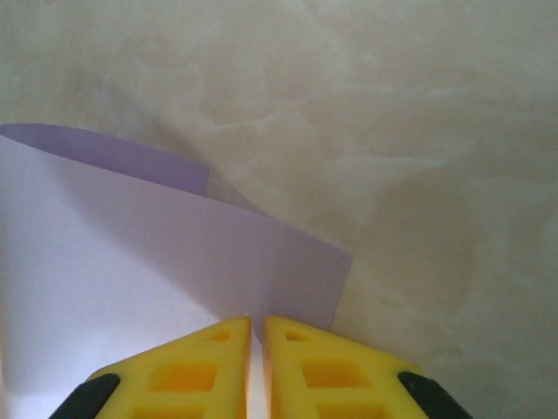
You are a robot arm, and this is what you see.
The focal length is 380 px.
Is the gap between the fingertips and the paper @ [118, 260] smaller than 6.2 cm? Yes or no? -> Yes.
